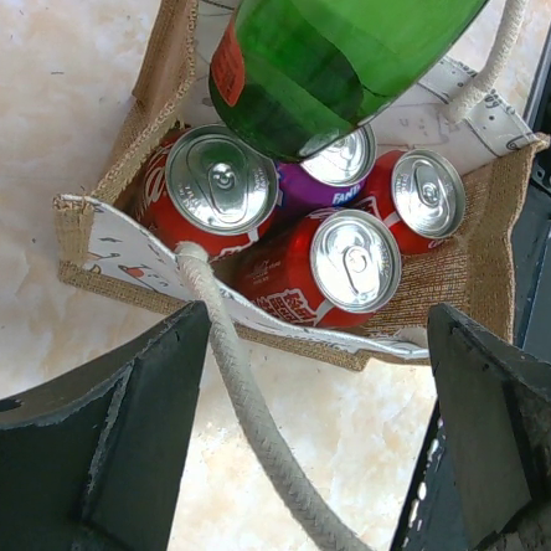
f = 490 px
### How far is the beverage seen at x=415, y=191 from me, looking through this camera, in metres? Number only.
0.272

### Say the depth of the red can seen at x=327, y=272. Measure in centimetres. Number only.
23.9

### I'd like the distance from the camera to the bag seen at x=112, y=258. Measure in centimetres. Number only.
22.2

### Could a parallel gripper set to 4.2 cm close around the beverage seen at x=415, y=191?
No.

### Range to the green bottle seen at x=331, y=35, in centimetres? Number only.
14.8

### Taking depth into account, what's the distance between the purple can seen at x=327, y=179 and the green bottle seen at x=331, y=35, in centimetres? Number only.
10.7

